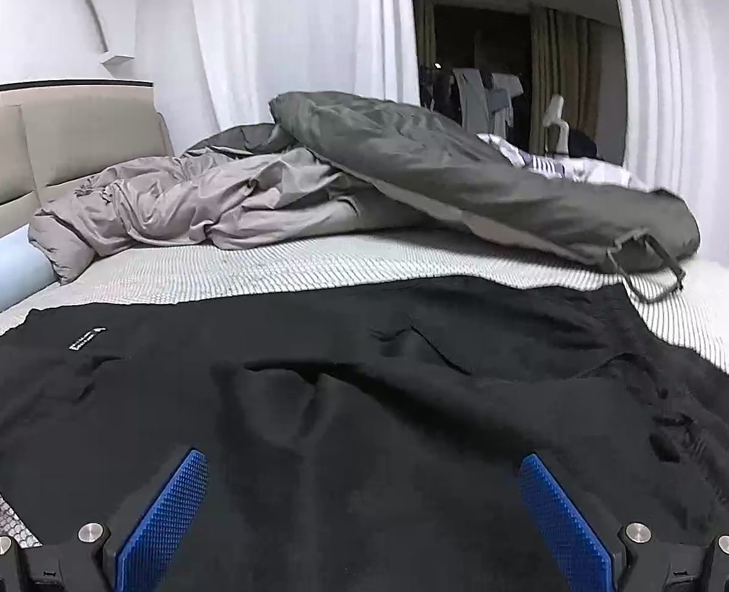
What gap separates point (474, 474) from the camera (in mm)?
157

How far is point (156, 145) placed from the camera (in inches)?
72.38

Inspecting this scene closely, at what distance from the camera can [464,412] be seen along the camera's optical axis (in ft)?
0.574

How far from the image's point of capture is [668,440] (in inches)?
6.08

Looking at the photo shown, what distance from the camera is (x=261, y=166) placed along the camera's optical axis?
84.6 centimetres

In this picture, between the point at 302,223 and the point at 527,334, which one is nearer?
the point at 527,334

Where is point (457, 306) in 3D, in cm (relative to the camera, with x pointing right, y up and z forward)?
(9.8, -1.0, 39.0)

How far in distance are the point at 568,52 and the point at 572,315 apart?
16.355 feet

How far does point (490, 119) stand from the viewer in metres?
3.422

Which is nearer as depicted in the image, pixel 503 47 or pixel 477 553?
pixel 477 553

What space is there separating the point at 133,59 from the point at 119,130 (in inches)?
24.99

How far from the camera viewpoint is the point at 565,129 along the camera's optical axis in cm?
234.4

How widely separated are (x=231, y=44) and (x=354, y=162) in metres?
1.642

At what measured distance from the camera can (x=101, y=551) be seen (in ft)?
0.164

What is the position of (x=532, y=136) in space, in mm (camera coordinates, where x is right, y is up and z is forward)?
(1921, 1905, 3820)

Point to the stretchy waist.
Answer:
(714, 414)

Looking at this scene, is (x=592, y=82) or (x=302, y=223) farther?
(x=592, y=82)

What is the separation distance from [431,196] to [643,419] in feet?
1.829
